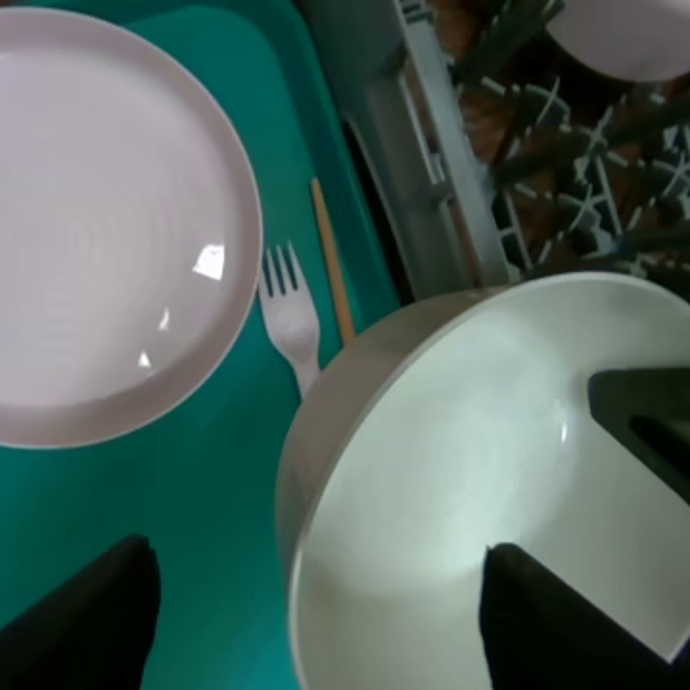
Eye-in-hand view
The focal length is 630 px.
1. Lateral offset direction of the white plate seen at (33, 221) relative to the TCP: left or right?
left
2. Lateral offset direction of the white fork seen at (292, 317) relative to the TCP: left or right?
left
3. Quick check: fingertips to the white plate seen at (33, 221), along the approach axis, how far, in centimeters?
20.2 cm
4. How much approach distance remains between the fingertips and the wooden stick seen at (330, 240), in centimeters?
22.1 cm
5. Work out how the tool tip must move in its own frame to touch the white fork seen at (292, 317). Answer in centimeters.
left by 1.4 cm / down by 4.6 cm / forward by 20.3 cm
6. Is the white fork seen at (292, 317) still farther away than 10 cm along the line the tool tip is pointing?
yes
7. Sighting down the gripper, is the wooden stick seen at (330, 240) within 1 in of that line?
yes
